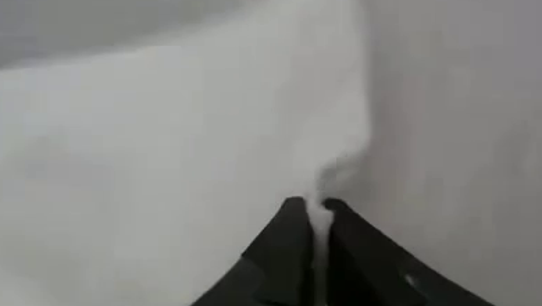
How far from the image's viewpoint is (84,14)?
0.195 m

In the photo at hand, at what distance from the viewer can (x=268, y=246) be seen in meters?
0.079

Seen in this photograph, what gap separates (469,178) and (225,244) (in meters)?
0.085

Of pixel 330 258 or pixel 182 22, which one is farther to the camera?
pixel 182 22

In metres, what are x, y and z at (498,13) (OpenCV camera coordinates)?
(0.079, -0.049, 0.155)

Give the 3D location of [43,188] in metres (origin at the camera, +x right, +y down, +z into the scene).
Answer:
(-0.091, 0.014, 0.180)

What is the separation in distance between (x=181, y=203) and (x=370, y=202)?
0.226 feet

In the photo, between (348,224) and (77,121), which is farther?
(77,121)

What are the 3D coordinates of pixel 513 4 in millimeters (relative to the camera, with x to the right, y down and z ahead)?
(84, -52, 154)

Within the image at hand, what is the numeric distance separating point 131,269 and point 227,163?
52mm

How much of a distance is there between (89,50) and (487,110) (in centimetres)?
15.7

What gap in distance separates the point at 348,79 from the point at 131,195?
0.303ft

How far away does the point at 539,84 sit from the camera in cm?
14.6

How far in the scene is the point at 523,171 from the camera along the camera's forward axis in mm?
140

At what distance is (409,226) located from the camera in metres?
0.144

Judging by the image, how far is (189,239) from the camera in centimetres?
16.4

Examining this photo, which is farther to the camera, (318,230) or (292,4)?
(292,4)

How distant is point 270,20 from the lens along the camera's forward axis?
0.176 m

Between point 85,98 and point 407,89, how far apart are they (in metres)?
0.128

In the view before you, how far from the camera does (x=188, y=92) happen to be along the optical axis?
0.580ft

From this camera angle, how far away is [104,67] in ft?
0.612
